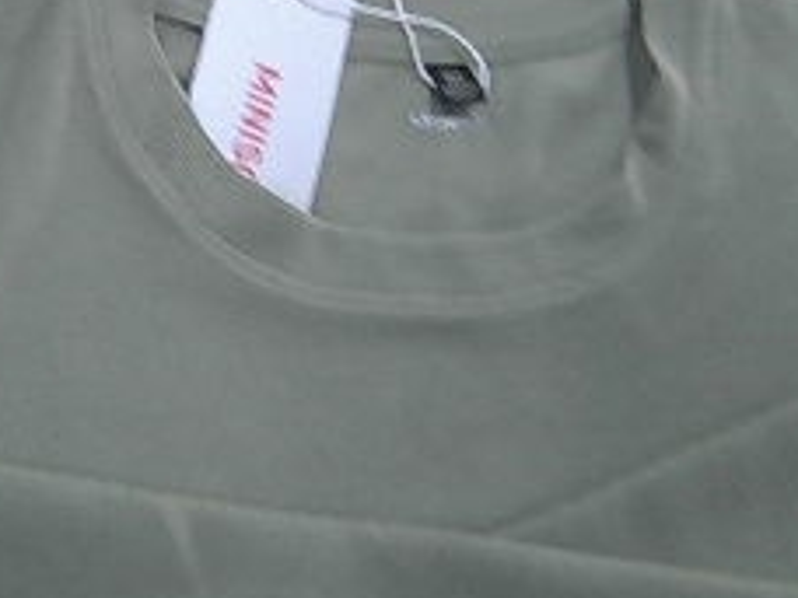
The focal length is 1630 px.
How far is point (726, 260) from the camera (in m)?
0.48
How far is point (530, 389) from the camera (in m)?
0.44
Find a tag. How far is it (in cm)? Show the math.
Location: (267, 68)
Opposite edges: (196, 60), (336, 92)
Size in the image = √((336 − 196)² + (92 − 60)²) = 144 px
True size ≈ 4.1 cm
Depth = focal length × true size ÷ size in the image = 1630 × 4.1 ÷ 144 = 46.4 cm
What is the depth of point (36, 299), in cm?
39.8
